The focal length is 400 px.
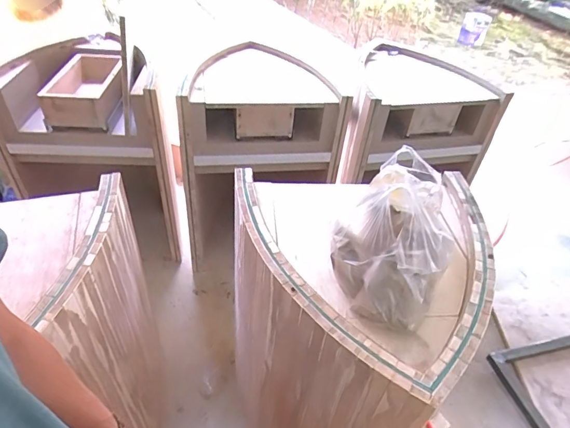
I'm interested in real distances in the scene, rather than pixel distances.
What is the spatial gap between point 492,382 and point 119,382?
4.765ft

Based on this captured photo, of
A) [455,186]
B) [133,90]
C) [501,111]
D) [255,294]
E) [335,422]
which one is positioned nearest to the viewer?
[335,422]

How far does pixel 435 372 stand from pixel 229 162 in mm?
1195

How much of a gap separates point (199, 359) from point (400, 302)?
1.209 metres

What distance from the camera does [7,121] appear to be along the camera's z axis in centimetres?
161.0

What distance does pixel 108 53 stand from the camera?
1.932 m

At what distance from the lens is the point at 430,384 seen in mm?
633

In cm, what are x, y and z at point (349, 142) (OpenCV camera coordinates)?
(29.2, -32.8, 183.7)

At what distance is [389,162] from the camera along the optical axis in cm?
91.3

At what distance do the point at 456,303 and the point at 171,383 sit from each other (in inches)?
47.65

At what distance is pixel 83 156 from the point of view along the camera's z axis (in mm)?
1723

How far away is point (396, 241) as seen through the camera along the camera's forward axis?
2.188 feet

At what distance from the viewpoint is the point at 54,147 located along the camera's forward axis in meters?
1.690

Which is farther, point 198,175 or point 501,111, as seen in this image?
point 198,175

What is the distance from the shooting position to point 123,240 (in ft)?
3.169

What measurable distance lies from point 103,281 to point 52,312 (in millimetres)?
158

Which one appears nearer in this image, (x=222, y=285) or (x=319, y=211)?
(x=319, y=211)

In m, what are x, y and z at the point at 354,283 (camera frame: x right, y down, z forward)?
(0.126, 0.126, 0.733)

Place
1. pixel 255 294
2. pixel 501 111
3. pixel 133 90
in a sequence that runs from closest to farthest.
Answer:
pixel 255 294
pixel 501 111
pixel 133 90

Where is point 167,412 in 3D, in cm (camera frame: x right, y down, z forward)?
(-44.3, 74.8, 151.7)

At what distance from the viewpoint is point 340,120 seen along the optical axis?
5.620 ft

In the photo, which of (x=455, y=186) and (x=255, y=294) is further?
(x=455, y=186)

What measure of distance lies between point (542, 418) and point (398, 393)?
4.335ft
